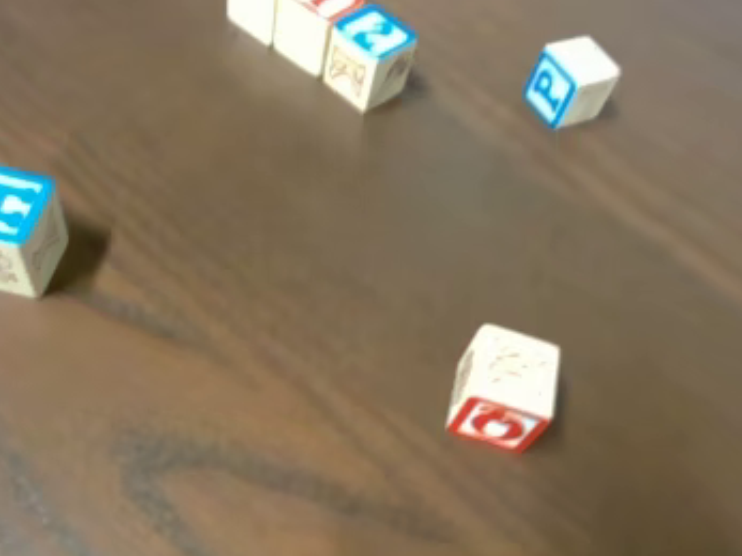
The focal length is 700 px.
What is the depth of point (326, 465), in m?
0.240
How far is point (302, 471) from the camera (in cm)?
23.8
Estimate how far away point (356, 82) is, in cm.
32.4
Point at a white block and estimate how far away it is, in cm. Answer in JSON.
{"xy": [373, 41], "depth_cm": 31.2}
